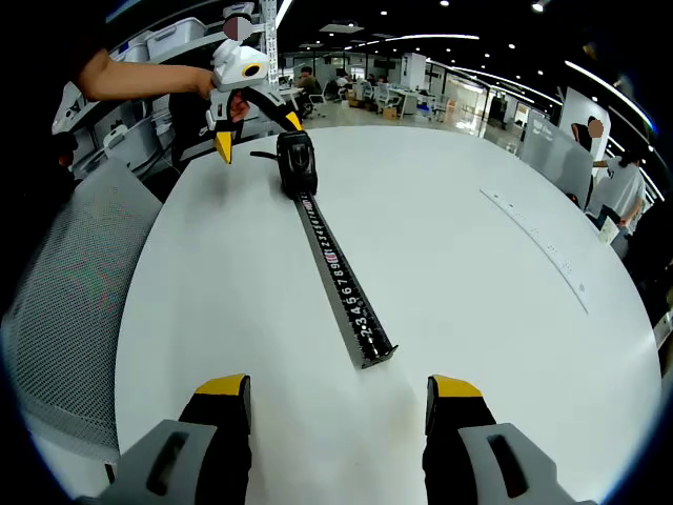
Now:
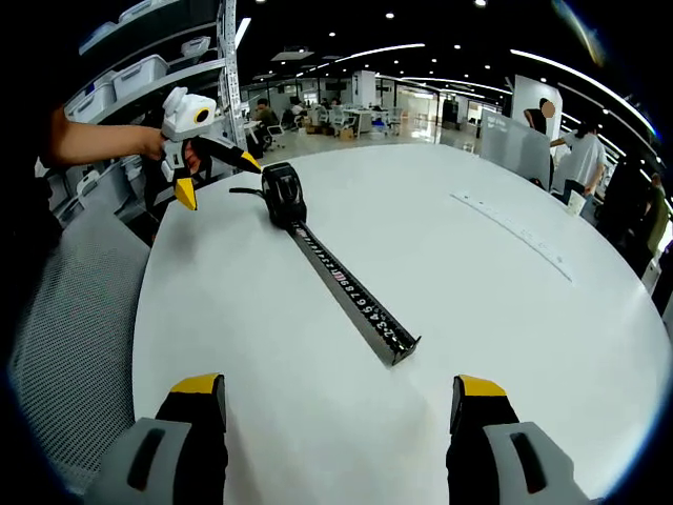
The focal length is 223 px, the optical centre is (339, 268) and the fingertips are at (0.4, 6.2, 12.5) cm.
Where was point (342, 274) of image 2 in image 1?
[335, 255]
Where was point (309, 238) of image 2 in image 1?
[313, 211]
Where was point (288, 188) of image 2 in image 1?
[299, 157]
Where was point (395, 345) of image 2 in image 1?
[369, 348]
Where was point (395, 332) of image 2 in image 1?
[373, 332]
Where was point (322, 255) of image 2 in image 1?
[321, 231]
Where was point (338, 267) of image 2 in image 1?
[333, 248]
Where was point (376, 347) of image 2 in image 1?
[350, 345]
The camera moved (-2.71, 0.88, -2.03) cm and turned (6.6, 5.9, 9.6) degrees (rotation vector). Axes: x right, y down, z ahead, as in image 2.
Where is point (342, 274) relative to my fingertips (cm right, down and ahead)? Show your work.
Same point in image 1: (335, 255)
Lens distortion: small
Without the rotation = (335, 255) rotated by (-6.6, -5.9, -9.6) degrees = (312, 283)
Shift in x = 312 − 342 = -30 px
Pixels from centre = 312 − 339 = -27 px
Depth = (focal length × move right − pixels from centre × move ahead) / shift = (223 × (-2.71) − (-27) × (-2.03)) / (-30) = (-604.33 − 54.81) / (-30) = -659.14 / (-30) = 22.0 cm
Right of the camera = (x − centre x) × depth / focal length = (342 − 339) × 22.0 / 223 = 0.3 cm
Down from the camera = (y − centre y) × depth / focal length = (274 − 268) × 22.0 / 223 = 0.6 cm
Offset = (right, down, depth) − fingertips = (0.3, 0.6, 22.0) − (0.4, 6.2, 12.5) = (-0.1, -5.6, 9.5) cm
Between the fingers? no
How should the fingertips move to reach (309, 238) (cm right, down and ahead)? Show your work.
Same point in image 1: (313, 211)
Lens distortion: small
Without the rotation = (313, 211) rotated by (-6.6, -5.9, -9.6) degrees = (283, 244)
Shift in x = 283 − 309 = -26 px
Pixels from centre = 283 − 339 = -56 px
Depth = (focal length × move right − pixels from centre × move ahead) / shift = (223 × (-2.71) − (-56) × (-2.03)) / (-26) = (-604.33 − 113.68) / (-26) = -718.01 / (-26) = 27.6 cm
Right of the camera = (x − centre x) × depth / focal length = (309 − 339) × 27.6 / 223 = -3.7 cm
Down from the camera = (y − centre y) × depth / focal length = (238 − 268) × 27.6 / 223 = -3.7 cm
Offset = (right, down, depth) − fingertips = (-3.7, -3.7, 27.6) − (0.4, 6.2, 12.5) = (-4.1, -9.9, 15.1) cm
Between the fingers? no
